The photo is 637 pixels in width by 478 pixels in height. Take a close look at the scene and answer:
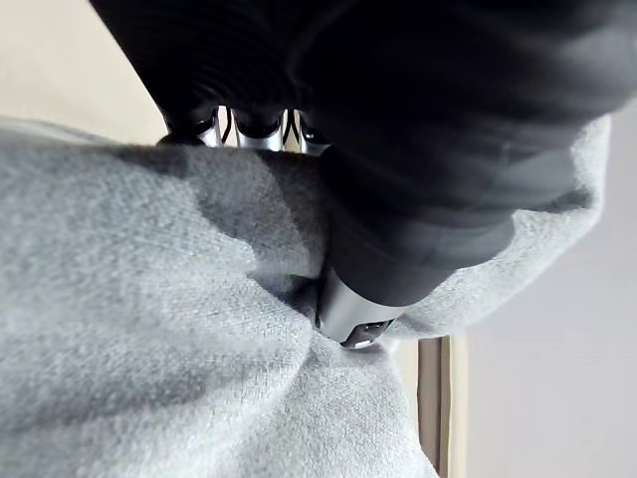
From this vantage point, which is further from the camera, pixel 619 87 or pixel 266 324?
pixel 266 324

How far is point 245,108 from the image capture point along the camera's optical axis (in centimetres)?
8.6

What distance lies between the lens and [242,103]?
0.275 feet

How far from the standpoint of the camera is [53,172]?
0.077 m

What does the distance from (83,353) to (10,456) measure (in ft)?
0.095

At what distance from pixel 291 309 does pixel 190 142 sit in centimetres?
7.0

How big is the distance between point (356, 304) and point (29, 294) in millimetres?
83

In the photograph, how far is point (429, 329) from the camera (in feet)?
0.346

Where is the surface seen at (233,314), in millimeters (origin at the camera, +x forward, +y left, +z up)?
(81, 25, -18)

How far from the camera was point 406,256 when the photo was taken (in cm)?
6.7

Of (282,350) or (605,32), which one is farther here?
(282,350)

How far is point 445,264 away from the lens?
6.9 centimetres

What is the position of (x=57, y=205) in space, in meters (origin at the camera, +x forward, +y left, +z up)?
(0.076, 0.068, 0.011)

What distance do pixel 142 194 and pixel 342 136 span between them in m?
0.055

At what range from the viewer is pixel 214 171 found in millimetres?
82

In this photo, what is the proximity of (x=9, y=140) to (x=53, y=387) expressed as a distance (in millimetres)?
64

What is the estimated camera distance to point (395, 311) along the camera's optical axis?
3.10 inches

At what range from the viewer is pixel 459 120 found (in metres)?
0.048

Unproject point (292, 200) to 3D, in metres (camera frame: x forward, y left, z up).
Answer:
(0.080, 0.009, 0.013)

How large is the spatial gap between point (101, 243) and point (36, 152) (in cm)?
2.8
